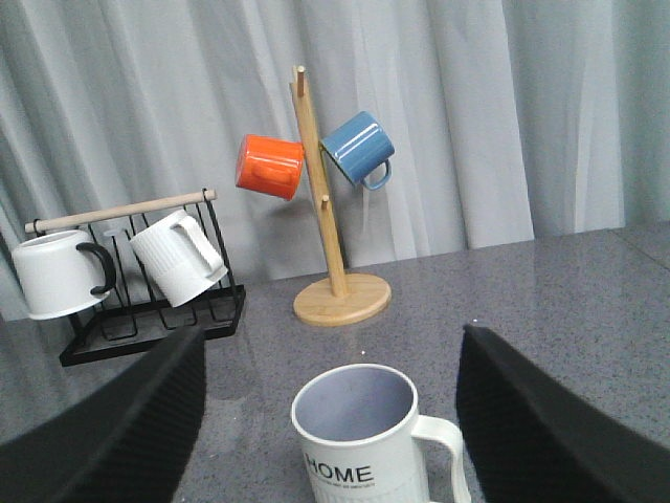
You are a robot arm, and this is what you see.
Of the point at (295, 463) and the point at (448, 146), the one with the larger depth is the point at (448, 146).
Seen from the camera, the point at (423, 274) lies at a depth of 73.8cm.
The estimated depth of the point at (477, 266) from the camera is 72.6cm.
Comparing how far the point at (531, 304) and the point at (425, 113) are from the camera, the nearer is the point at (531, 304).
